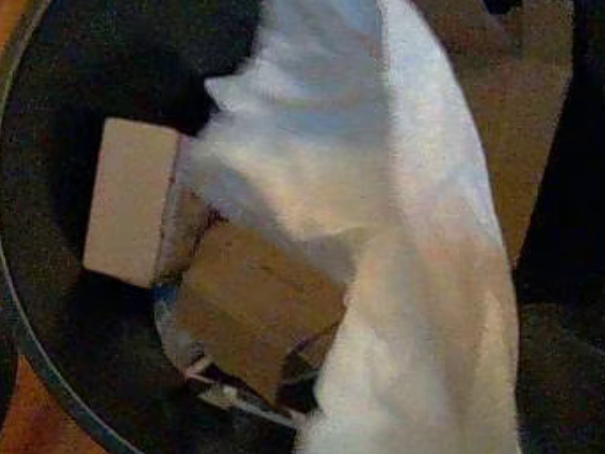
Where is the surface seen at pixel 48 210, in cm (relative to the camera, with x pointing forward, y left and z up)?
(33.8, 12.3, 0.8)

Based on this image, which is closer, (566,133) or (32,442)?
(566,133)

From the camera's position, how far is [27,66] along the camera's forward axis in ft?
0.98

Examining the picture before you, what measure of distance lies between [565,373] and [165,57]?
347 millimetres

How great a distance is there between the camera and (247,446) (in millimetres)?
344

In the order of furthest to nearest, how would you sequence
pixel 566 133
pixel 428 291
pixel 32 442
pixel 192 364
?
pixel 32 442 → pixel 192 364 → pixel 566 133 → pixel 428 291

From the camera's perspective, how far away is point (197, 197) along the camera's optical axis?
41.3 centimetres

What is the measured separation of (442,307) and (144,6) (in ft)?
0.97

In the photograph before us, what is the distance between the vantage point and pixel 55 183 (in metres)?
0.34

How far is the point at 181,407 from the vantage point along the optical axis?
36.1 centimetres

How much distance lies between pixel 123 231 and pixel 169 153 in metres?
0.05

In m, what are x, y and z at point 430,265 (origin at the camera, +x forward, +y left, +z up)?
(0.099, -0.017, -0.005)

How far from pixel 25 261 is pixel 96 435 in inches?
3.30

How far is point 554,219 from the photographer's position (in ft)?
1.14

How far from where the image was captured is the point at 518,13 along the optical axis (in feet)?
1.09

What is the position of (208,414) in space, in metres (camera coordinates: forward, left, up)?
(0.369, 0.050, -0.099)

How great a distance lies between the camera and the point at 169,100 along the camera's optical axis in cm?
42.4

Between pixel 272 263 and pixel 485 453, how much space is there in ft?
1.01

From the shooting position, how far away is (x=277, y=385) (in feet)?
1.12

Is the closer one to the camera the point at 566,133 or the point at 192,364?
the point at 566,133

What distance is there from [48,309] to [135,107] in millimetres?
137

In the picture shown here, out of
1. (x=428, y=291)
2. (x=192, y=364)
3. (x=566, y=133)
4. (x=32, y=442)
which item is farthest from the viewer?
(x=32, y=442)
